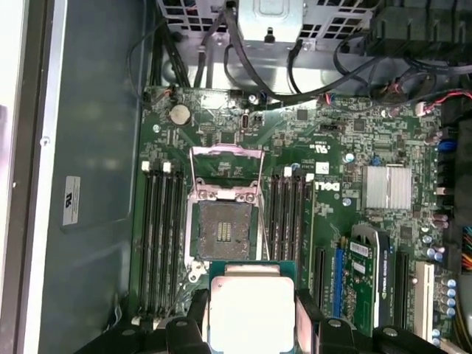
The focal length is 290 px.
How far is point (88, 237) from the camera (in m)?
0.208
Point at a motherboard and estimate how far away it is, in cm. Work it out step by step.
Position in the image: (321, 187)
Edge pixels: (135, 201), (441, 223)
Apparent size = sqrt((441 - 135)^2 + (223 - 201)^2) = 307 px
Actual size ≈ 30.4 cm
Depth = focal length * actual size / apparent size = 290 * 30.4 / 307 = 28.7 cm
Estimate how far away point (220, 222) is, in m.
0.289
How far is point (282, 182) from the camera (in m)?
0.289
